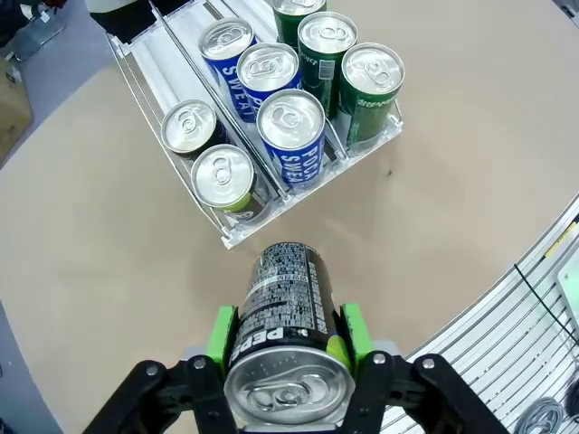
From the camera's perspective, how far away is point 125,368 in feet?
1.185

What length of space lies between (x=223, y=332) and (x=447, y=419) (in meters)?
0.090

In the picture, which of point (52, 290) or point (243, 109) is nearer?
point (243, 109)

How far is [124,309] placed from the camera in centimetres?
37.3

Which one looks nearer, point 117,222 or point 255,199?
point 255,199

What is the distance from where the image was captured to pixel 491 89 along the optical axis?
0.374 m

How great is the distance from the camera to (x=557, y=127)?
0.359 m

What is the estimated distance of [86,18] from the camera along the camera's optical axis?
1577mm

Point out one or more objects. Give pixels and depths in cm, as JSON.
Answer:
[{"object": "can", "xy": [285, 316], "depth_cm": 11.8}]

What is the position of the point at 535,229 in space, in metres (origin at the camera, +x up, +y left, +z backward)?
(-0.013, -0.321, -0.345)

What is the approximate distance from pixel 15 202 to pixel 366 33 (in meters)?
0.623

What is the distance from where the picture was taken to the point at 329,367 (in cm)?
10.2

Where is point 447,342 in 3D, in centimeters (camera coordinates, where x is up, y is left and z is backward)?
(-19.6, -25.0, -45.6)

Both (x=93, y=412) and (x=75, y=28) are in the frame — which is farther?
(x=75, y=28)

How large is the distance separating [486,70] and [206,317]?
1.661 feet

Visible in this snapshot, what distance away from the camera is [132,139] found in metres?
0.405

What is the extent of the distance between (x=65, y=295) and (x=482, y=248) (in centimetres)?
56.4

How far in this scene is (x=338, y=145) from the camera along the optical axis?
13.73 inches
